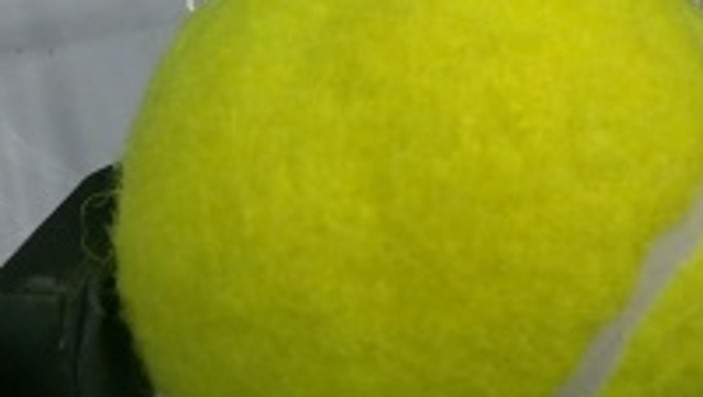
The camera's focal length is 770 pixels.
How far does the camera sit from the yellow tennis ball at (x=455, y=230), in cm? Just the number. 5.2
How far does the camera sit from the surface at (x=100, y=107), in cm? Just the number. 38.2
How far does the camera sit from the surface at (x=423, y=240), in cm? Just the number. 5.2
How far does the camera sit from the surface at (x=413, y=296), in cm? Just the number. 5.2
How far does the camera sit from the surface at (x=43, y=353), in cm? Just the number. 7.0
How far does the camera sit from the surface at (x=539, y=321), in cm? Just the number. 5.2
